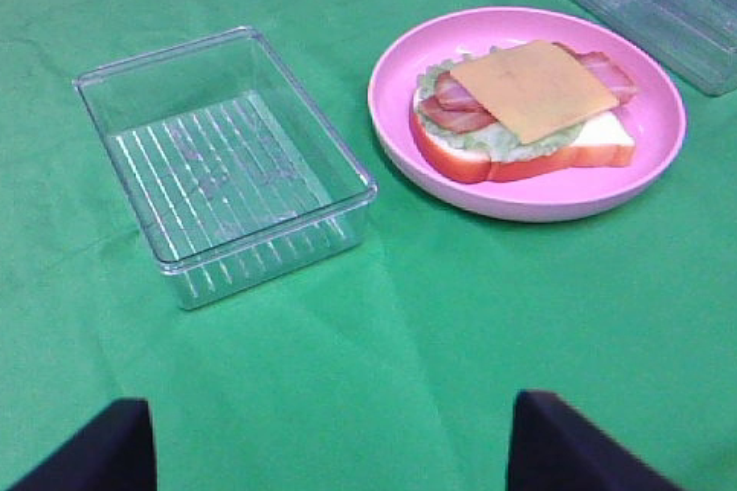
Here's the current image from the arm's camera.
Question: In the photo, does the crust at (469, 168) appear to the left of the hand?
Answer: Nope

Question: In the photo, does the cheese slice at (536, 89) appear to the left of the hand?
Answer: Nope

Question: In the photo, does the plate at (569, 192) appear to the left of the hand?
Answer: Nope

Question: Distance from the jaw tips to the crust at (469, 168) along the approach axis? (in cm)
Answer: Roughly 37.3cm

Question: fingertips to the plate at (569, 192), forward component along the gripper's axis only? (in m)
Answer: Roughly 0.368m

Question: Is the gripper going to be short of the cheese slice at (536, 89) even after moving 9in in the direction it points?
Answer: Yep

